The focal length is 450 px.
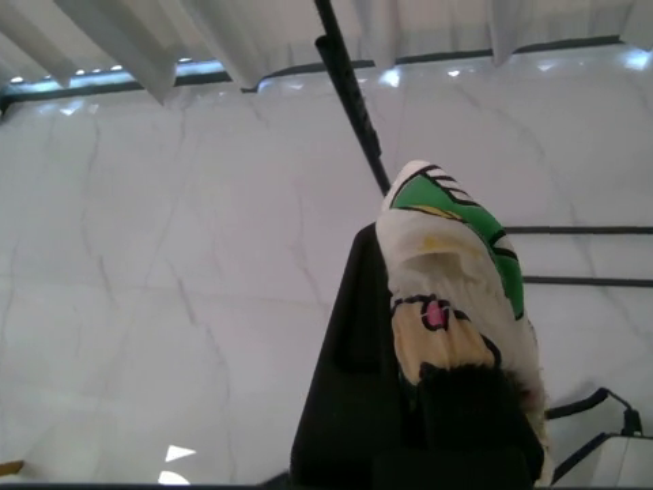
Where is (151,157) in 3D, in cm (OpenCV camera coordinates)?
(-67.8, -34.2, 176.0)

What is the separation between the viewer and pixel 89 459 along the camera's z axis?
1.283m

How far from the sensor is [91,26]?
5.190 ft

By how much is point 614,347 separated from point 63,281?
1.731 metres

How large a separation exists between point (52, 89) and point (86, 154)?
1.623 feet

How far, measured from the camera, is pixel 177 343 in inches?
53.28

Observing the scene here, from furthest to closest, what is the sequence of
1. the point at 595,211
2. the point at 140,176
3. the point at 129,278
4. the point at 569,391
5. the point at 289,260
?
1. the point at 140,176
2. the point at 129,278
3. the point at 289,260
4. the point at 595,211
5. the point at 569,391

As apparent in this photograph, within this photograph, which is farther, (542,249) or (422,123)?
(422,123)

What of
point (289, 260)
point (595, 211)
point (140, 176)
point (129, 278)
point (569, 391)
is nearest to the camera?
point (569, 391)

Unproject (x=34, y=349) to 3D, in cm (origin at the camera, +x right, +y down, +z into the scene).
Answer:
(-97.5, 35.0, 152.1)

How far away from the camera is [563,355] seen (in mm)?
999

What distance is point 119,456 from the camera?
1.256 m

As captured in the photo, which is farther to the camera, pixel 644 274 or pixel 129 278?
pixel 129 278

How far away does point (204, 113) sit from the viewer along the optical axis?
1770mm

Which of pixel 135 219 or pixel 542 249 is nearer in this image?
pixel 542 249

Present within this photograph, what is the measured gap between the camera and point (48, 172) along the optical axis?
1.924 m

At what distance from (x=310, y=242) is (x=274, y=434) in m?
0.549

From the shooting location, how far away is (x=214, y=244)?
1.478 m

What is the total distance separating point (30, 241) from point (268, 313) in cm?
111.0

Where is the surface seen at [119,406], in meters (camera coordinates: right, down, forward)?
(-0.608, 0.477, 1.325)

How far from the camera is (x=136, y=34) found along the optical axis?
1686 millimetres

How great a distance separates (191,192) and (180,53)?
59.3 cm

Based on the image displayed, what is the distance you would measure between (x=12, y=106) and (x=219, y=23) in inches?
54.07
